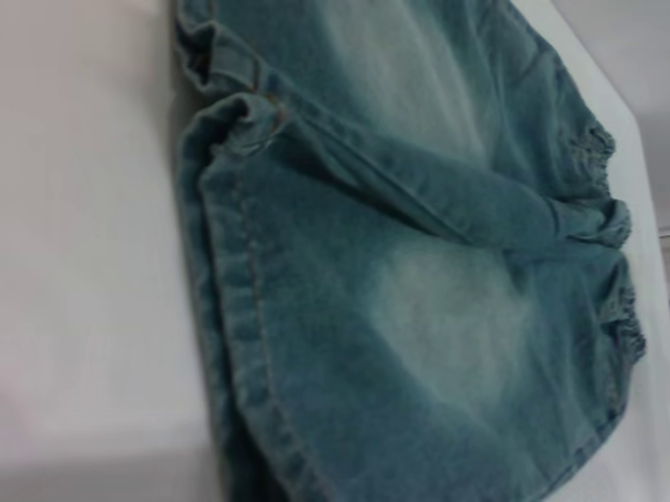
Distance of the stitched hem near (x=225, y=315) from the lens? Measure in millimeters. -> around 199 mm
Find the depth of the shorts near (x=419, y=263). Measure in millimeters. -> around 301 mm
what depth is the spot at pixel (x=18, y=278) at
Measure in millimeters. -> around 157 mm
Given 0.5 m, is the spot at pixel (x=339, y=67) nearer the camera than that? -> yep
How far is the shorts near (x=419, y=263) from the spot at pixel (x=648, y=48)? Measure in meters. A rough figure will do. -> around 0.56 m
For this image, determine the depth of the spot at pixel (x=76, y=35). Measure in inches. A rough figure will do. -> around 7 in
